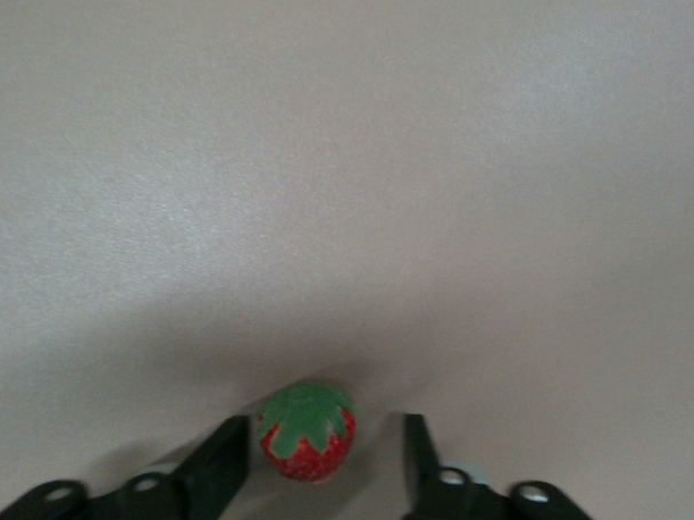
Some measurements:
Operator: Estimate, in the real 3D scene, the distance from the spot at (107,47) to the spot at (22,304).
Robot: 8.7 cm
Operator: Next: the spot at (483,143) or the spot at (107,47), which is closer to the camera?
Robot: the spot at (107,47)
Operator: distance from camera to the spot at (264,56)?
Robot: 15.9 cm
